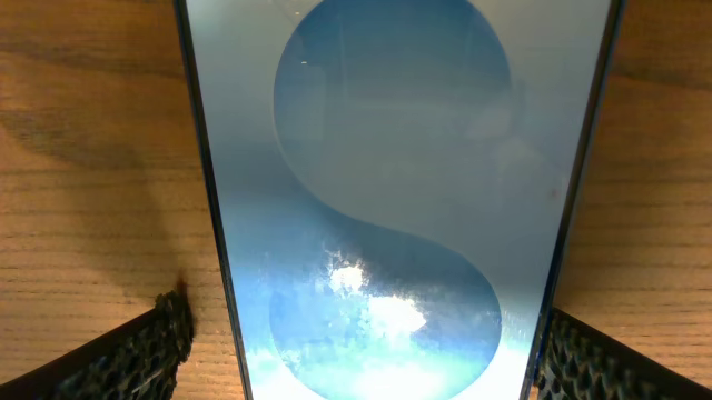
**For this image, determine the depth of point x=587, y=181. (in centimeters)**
7.9 centimeters

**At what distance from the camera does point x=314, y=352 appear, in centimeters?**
9.0 centimeters

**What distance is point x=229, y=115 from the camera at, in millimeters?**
69 millimeters

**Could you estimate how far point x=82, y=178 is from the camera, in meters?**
0.082 meters

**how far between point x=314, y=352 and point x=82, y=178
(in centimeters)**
6.8 centimeters

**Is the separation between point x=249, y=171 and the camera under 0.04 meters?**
no

